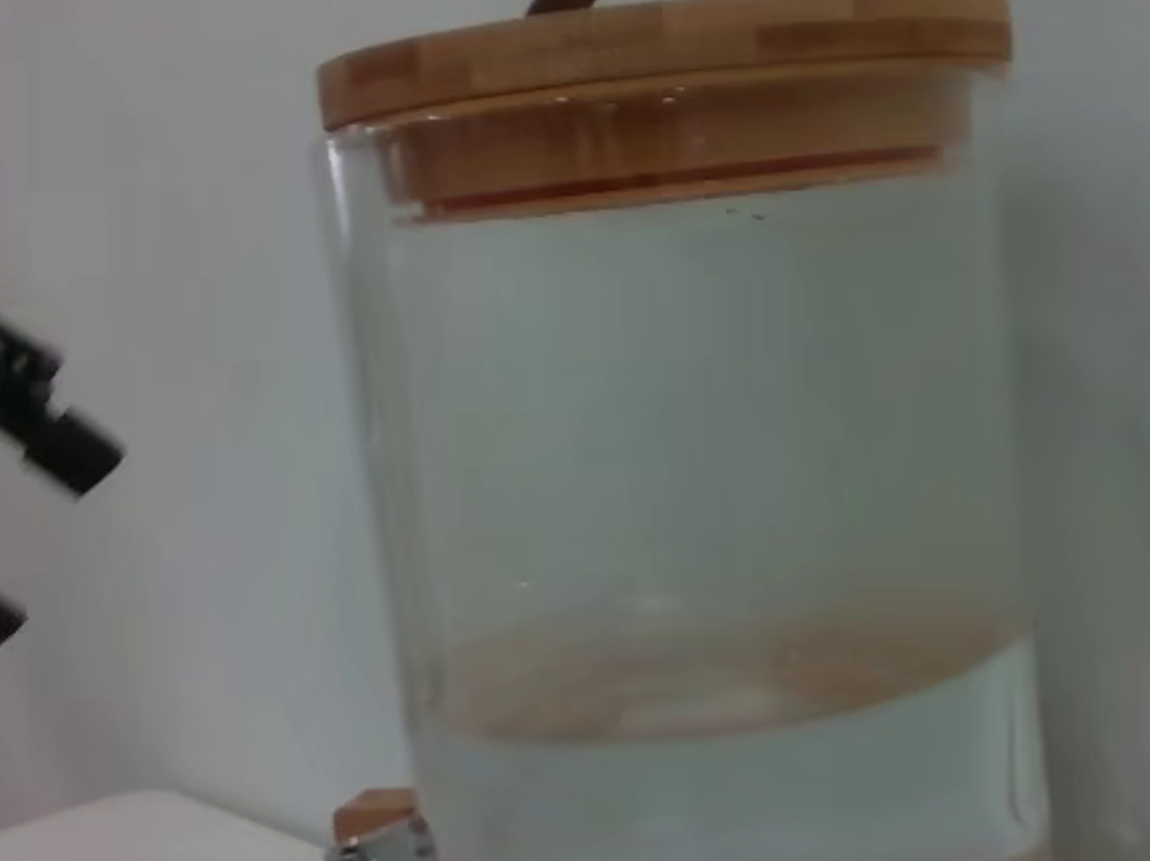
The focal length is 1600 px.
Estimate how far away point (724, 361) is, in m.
0.32
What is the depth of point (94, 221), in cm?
83.7
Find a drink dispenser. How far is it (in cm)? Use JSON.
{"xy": [669, 247], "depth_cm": 31.1}
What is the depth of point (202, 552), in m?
0.83
